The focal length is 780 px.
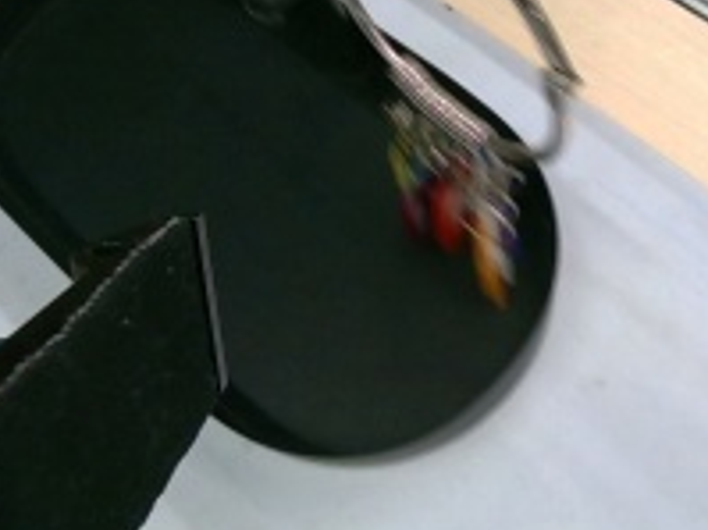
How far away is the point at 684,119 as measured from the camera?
328 mm

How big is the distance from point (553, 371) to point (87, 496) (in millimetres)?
234

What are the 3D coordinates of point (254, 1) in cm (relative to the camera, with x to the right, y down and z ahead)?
(-1.7, -4.6, 13.8)

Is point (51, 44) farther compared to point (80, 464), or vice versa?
point (51, 44)

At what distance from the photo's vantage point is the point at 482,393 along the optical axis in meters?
0.259

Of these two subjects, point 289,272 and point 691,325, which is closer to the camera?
point 691,325

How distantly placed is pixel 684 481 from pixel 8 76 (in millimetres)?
349

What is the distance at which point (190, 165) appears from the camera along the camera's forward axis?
1.153ft

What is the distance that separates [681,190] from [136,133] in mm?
239

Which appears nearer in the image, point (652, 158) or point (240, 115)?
point (652, 158)

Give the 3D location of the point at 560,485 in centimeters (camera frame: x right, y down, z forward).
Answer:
(7.4, 7.8, 27.2)

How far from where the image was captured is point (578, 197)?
0.308 meters

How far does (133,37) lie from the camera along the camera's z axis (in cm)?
38.5

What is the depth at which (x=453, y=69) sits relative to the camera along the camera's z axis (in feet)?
1.127

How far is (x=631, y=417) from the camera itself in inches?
10.76

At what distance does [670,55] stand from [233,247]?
0.217 meters

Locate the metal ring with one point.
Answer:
(435,5)

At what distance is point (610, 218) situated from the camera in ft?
0.988
